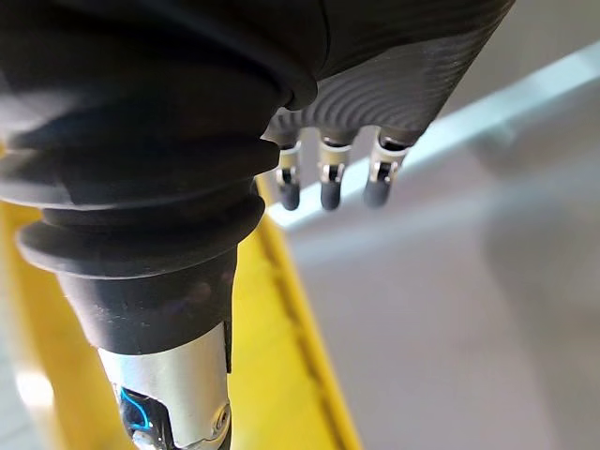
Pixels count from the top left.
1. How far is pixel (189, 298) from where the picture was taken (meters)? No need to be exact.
About 0.07 meters.
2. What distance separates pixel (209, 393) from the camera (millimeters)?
87 millimeters.
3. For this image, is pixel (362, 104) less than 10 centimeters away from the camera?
Yes
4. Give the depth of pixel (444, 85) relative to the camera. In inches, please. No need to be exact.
About 3 inches from the camera.
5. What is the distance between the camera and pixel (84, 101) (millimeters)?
Depth: 39 millimeters.
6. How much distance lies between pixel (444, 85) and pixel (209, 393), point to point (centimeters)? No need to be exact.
Around 11 centimeters, point to point.
